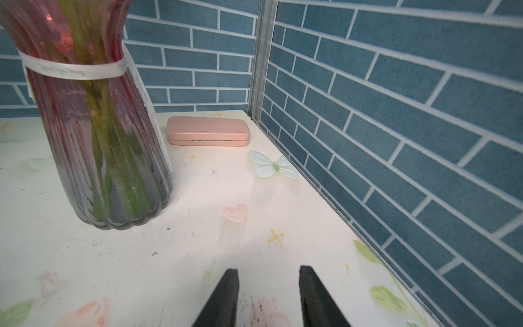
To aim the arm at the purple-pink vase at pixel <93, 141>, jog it 6.0 inches to the left and 1.4 inches up.
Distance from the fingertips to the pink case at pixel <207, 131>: 13.2 inches.
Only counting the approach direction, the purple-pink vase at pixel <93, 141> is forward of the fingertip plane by 3.7 inches.
